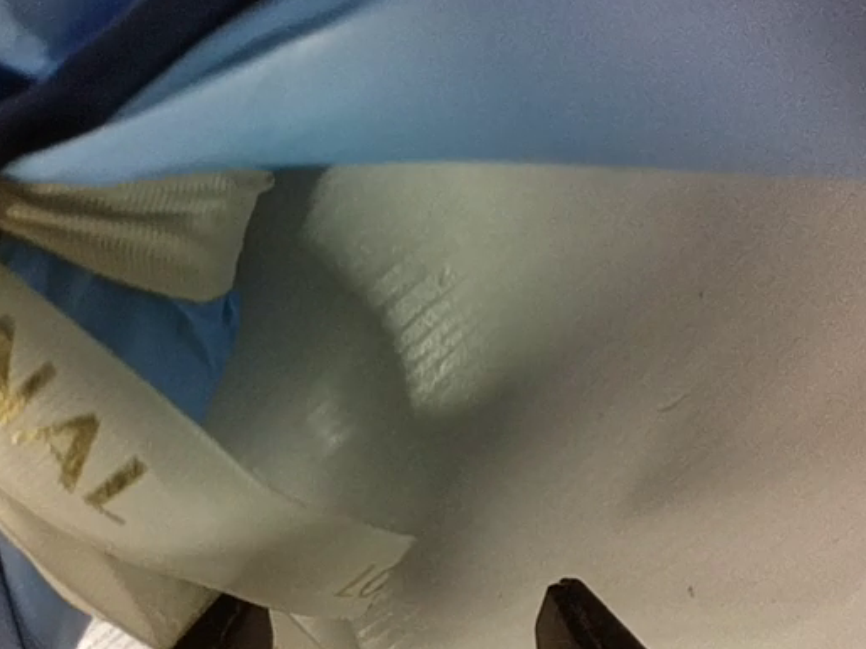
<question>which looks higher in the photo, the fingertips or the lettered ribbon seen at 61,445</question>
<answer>the lettered ribbon seen at 61,445</answer>
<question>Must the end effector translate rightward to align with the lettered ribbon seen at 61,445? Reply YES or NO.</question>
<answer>NO</answer>
